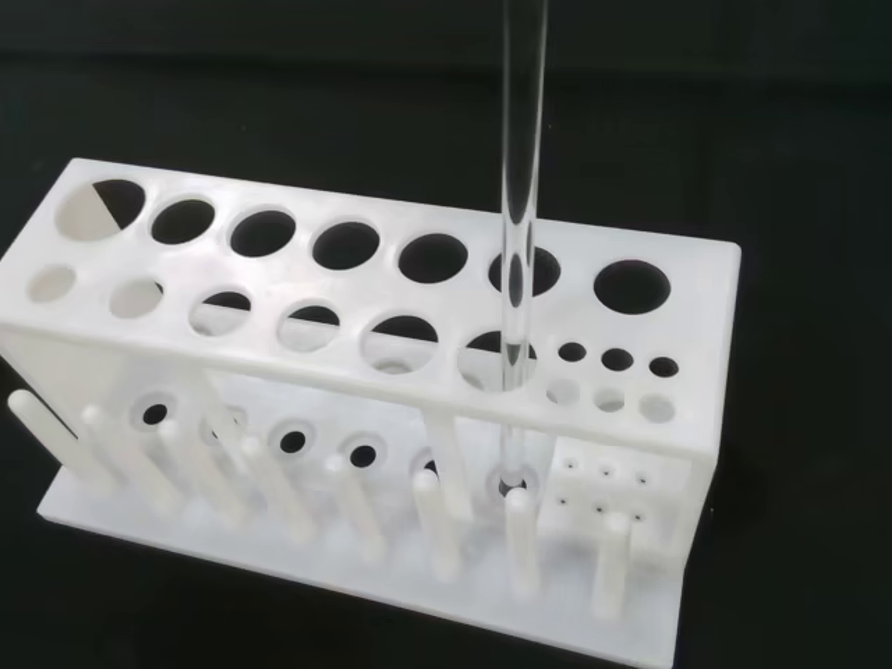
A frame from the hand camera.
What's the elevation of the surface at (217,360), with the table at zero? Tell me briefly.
It's 8.8 centimeters up.
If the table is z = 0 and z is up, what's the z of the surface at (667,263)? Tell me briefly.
Its height is 8.8 centimeters.
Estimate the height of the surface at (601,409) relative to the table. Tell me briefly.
Its height is 8.6 centimeters.
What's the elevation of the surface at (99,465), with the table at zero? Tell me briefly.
Its height is 2.2 centimeters.
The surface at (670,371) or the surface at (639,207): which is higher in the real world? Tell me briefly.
It's the surface at (670,371).
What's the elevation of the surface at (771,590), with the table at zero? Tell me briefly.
It's 0.0 centimeters up.
